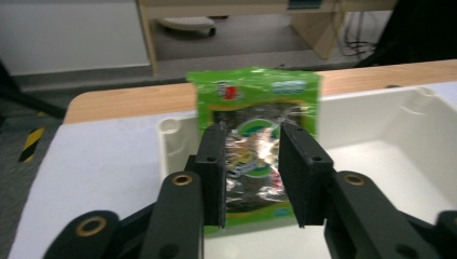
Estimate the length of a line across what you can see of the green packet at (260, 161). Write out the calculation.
Actual size ≈ 13.5 cm
Endpoints: (252, 67), (266, 219)
Size in the image = sqrt((266 - 252)^2 + (219 - 67)^2) = 153 px
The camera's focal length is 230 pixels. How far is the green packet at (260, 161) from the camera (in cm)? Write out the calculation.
Depth = focal length * actual size / size in the image = 230 * 13.5 / 153 = 20.3 cm
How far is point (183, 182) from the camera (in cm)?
7.0
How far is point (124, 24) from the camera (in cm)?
115.7
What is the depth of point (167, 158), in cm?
18.1
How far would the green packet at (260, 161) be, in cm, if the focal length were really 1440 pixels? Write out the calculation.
Depth = focal length * actual size / size in the image = 1440 * 13.5 / 153 = 127.1 cm
